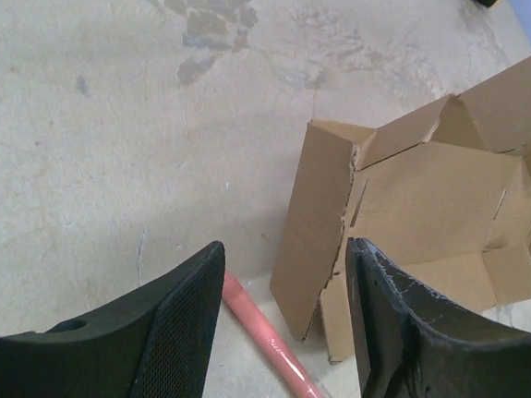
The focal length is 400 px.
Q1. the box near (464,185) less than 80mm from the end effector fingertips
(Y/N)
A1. N

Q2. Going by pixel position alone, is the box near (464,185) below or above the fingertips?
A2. above

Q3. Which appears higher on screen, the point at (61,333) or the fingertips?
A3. the fingertips

